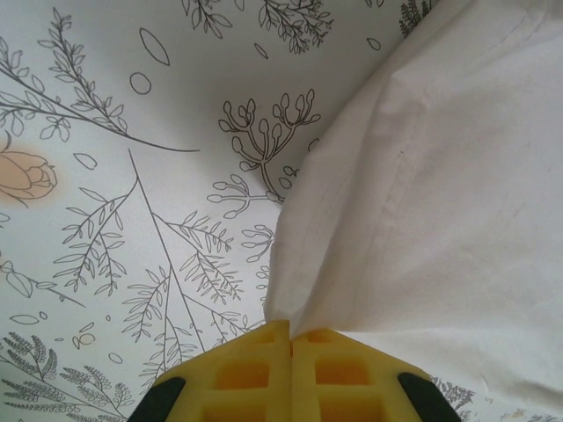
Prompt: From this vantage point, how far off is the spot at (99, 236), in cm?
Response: Around 12.1 cm

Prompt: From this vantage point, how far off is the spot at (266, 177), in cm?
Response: Around 12.8 cm

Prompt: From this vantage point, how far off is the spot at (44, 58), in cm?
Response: Around 9.3 cm

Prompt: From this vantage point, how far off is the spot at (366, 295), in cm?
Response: Around 16.2 cm

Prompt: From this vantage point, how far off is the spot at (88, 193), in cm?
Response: Around 11.3 cm

